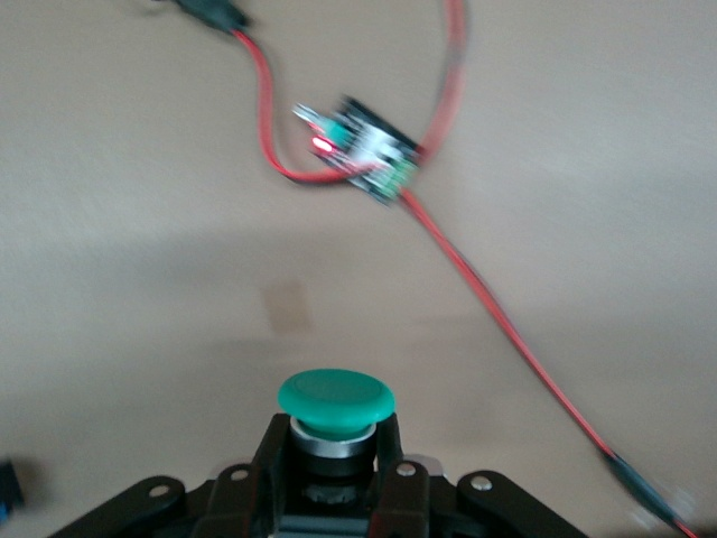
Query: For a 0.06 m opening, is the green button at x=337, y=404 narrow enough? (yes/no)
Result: Yes.
